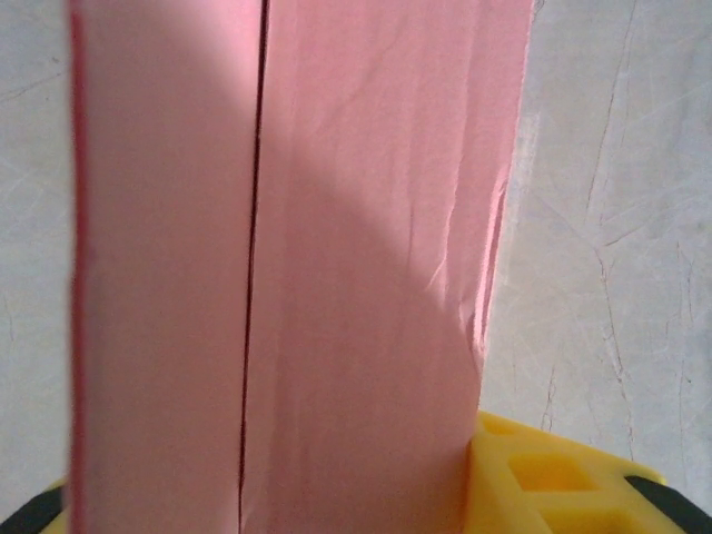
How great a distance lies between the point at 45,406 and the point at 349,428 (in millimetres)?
151

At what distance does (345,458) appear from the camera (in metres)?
0.064

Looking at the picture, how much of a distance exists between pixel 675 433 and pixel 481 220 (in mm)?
194

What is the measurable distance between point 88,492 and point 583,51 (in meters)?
0.215

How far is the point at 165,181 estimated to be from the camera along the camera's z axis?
0.173 feet

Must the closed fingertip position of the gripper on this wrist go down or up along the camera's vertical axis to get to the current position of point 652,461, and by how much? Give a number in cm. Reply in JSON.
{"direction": "down", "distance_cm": 4.9}

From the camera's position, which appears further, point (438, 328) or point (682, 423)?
point (682, 423)

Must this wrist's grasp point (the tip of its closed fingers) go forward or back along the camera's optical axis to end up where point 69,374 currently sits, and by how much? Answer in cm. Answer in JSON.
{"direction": "forward", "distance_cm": 6.8}

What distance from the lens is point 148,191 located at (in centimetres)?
5.2

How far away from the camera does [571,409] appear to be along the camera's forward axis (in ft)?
0.604

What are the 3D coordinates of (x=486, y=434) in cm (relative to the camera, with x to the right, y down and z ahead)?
(2.4, 2.9, 7.5)

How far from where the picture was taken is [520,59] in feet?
0.207

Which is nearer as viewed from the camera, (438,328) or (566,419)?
(438,328)

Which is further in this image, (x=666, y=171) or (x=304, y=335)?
(x=666, y=171)

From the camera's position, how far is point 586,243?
18.2 centimetres

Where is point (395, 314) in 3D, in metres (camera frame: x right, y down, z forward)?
(0.007, 0.007, 0.063)

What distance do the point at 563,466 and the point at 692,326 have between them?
0.559 feet

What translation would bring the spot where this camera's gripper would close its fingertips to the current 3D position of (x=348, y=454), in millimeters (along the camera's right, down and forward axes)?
(-1, -8, -29)

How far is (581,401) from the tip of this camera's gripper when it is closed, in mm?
136

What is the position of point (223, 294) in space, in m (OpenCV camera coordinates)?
(-0.016, 0.003, 0.056)

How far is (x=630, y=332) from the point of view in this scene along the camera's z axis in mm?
186

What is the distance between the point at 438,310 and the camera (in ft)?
0.211

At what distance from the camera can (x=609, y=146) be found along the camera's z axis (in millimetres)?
182

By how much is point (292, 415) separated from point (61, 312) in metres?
0.138

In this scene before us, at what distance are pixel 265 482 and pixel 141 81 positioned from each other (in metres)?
0.055
